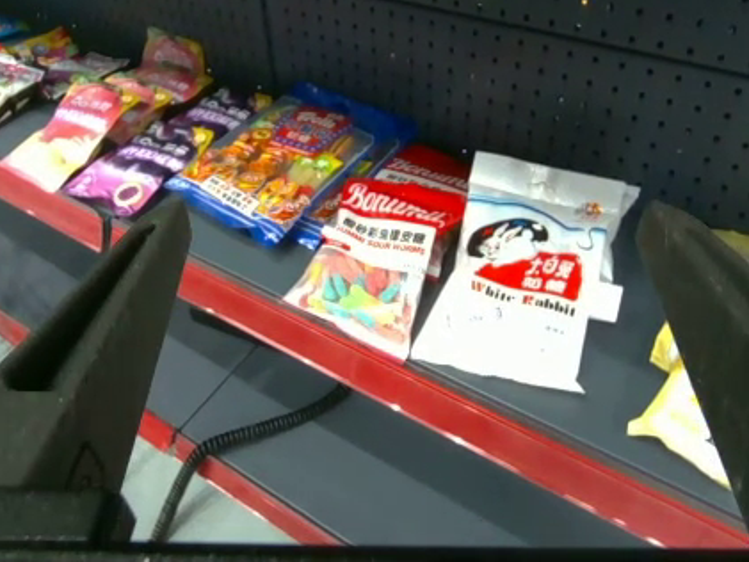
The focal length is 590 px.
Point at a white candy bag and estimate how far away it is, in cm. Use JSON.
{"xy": [516, 305], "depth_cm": 46.9}
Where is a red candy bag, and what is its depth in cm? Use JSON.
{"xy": [358, 287], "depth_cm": 50.8}
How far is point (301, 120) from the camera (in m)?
0.678
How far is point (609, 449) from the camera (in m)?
0.421
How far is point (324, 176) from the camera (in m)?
0.607
